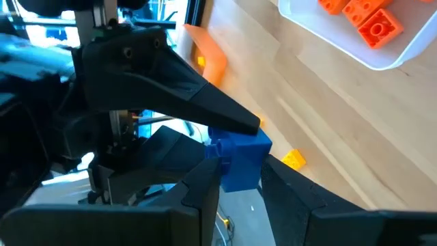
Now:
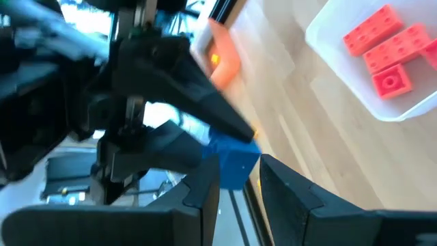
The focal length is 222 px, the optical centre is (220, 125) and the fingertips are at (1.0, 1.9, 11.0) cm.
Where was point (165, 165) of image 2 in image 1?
[167, 177]
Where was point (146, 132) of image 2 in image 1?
[139, 145]
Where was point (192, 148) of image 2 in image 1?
[193, 152]
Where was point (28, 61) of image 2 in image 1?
out of view
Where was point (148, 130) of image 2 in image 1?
[141, 142]
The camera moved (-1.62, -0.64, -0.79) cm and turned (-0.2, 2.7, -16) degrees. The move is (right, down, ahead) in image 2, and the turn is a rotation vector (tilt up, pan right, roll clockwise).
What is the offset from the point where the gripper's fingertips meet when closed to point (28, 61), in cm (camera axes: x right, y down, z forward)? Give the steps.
Same point in image 1: out of view, so can't triangulate
Estimated depth ≈ 12.1 cm
Right of the camera = (x - centre x) × depth / focal length = (28 - 220) × 12.1 / 222 = -10.5 cm
Down from the camera = (y - centre y) × depth / focal length = (61 - 125) × 12.1 / 222 = -3.5 cm
From the fingertips = (right, down, depth) - fingertips = (-10.5, -3.5, 12.1) - (1.0, 1.9, 11.0) = (-11.5, -5.4, 1.1) cm
Between the fingers? no
